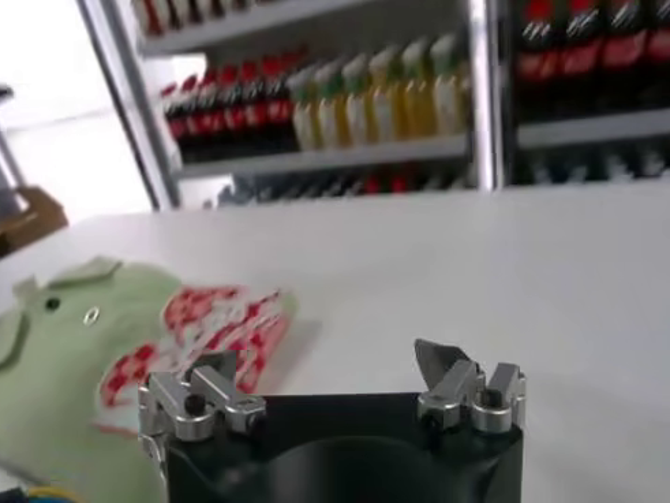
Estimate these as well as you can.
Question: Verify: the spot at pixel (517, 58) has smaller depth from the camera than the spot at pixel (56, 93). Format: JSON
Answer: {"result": true}

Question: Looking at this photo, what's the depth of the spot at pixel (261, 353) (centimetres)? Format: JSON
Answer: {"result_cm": 32.9}

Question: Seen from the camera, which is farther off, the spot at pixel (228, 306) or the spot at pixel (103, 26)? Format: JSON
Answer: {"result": "spot at pixel (103, 26)"}

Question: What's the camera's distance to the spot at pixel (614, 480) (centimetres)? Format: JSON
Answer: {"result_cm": 21.1}

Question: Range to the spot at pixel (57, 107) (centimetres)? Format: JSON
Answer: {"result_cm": 233.8}

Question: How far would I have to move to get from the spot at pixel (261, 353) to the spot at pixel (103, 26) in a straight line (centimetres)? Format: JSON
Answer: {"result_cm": 225.5}

